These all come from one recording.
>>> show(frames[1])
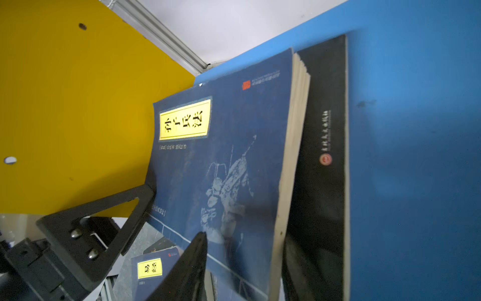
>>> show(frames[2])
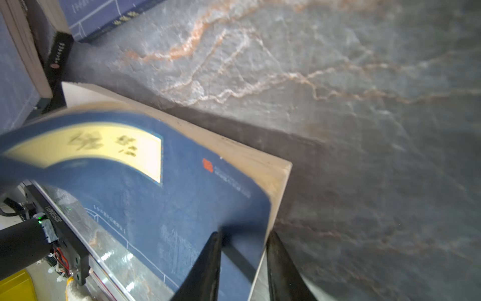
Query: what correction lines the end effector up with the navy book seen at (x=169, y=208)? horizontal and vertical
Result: left by 4.7 cm, up by 0.2 cm
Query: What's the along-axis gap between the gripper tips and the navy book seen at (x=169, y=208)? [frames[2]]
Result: 2.1 cm
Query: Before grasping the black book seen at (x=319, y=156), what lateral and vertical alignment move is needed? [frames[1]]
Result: right by 4.7 cm, up by 3.7 cm
